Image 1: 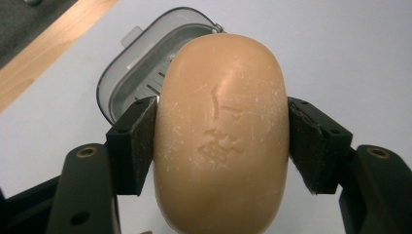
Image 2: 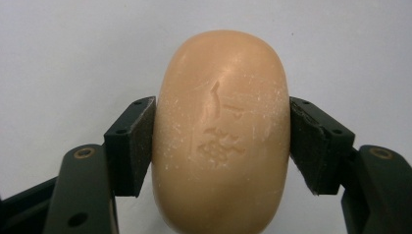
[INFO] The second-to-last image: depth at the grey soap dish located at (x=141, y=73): 7.7 inches.
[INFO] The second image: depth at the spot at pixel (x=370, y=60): 6.9 inches.
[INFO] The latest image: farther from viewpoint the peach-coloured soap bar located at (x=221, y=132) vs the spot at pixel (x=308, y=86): The spot at pixel (x=308, y=86).
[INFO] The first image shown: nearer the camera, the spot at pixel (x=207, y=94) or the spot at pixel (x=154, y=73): The spot at pixel (x=207, y=94).
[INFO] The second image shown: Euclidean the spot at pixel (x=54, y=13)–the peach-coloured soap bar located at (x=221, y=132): 7.7 inches.
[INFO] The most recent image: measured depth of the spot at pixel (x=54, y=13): 7.1 inches.
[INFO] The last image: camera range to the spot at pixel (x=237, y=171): 3.0 inches.
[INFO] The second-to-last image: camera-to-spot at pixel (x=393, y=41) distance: 9.4 inches.
